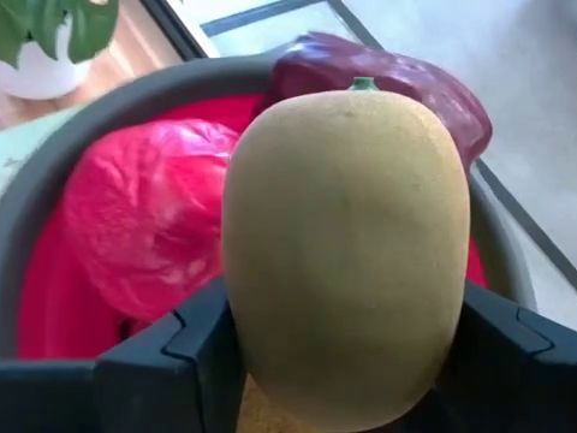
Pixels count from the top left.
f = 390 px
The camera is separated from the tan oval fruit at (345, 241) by 64 mm.
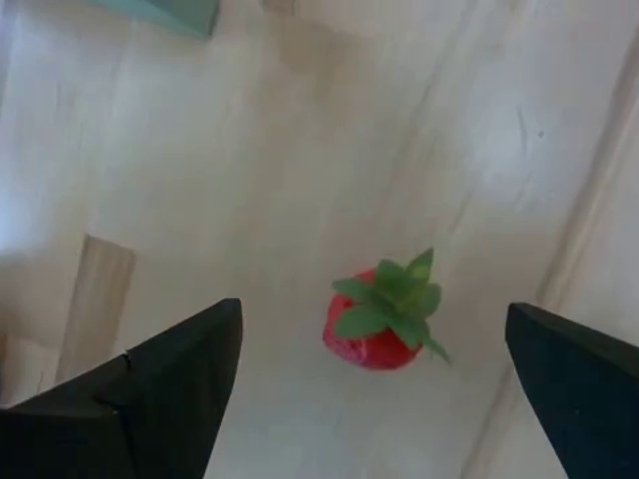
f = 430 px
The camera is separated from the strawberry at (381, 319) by 121 mm.
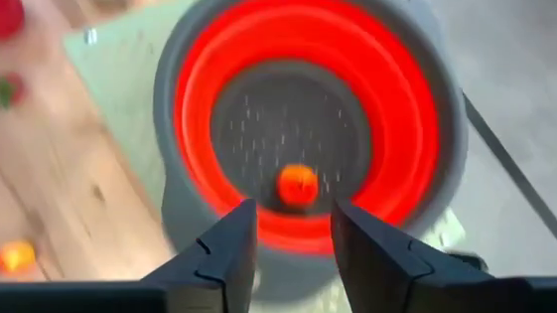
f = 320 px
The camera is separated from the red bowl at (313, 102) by 285 mm.
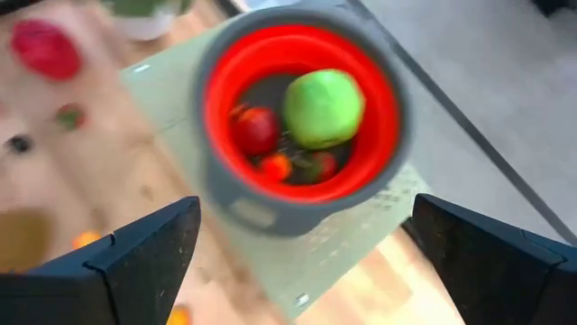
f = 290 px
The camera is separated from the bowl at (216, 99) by 275 mm.
